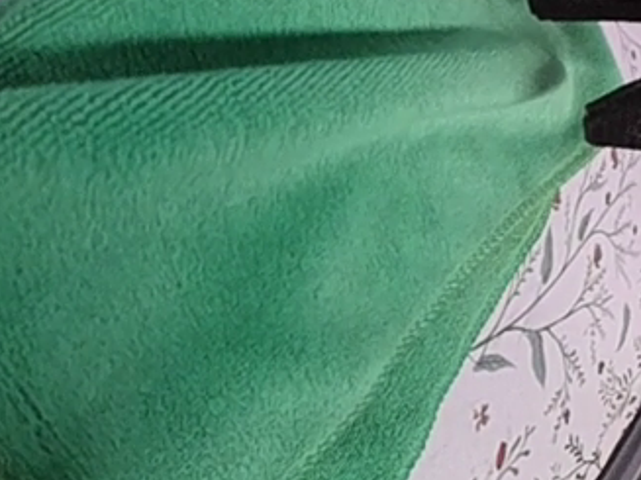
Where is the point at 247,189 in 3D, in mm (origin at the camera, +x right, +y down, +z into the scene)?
(-14, -10, 128)

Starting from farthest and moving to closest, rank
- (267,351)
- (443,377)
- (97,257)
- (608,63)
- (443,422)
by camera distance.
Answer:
(608,63), (443,422), (443,377), (267,351), (97,257)

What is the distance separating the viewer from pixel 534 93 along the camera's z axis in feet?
0.69

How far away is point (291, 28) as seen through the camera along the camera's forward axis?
142mm

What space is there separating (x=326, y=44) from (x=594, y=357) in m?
0.23

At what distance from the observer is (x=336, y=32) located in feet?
0.50

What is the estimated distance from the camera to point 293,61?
141mm

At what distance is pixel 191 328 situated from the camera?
124 millimetres

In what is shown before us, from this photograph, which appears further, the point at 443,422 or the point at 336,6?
the point at 443,422

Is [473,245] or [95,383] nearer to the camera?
[95,383]

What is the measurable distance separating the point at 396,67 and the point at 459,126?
38 millimetres

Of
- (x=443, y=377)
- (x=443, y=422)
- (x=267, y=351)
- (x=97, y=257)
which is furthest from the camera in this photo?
(x=443, y=422)

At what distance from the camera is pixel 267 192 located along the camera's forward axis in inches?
5.31

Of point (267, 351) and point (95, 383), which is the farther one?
point (267, 351)

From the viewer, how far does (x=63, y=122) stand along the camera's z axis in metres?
0.09

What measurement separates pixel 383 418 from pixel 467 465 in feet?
0.24

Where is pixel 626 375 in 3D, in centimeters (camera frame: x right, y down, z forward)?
(17.3, 7.3, 34.6)

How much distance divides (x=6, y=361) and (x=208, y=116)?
0.05 m

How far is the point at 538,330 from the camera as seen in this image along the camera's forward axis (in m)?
0.26

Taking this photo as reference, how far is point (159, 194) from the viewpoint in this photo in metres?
0.11

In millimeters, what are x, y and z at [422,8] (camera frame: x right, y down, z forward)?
(29, -65, 181)

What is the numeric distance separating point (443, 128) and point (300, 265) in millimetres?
66

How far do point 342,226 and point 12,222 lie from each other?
85mm
